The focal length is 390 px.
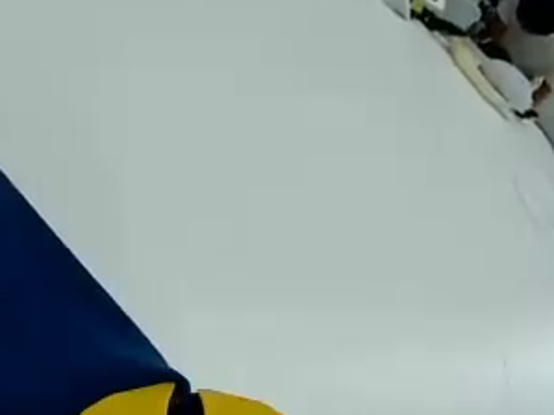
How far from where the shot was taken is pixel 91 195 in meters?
0.15

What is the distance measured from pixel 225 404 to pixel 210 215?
10.2 centimetres

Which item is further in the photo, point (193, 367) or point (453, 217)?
point (453, 217)

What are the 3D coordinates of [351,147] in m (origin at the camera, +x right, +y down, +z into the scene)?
(0.056, -0.044, 0.288)

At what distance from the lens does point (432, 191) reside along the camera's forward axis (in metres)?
0.33

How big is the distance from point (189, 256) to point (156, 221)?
21 mm

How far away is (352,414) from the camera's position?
0.553 ft

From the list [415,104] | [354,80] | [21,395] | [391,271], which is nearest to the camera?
[21,395]

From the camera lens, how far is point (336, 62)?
0.37m

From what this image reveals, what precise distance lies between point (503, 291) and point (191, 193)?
317 millimetres

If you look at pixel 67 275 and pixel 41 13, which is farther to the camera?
pixel 41 13

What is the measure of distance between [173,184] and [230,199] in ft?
0.10

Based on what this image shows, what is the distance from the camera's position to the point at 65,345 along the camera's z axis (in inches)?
4.34

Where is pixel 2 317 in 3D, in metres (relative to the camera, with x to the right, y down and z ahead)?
(-0.089, 0.038, 0.103)

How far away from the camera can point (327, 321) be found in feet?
0.62

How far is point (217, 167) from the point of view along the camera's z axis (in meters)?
0.20

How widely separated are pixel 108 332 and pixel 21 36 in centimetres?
17.6

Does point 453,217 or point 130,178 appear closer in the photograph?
point 130,178

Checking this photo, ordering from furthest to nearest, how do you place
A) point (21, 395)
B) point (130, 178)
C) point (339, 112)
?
point (339, 112) → point (130, 178) → point (21, 395)

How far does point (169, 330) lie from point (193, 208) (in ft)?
0.20

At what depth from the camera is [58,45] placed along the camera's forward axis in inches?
7.28

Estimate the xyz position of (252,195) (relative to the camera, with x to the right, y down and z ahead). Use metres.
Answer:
(-0.012, -0.006, 0.204)

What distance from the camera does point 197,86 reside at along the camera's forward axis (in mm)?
228
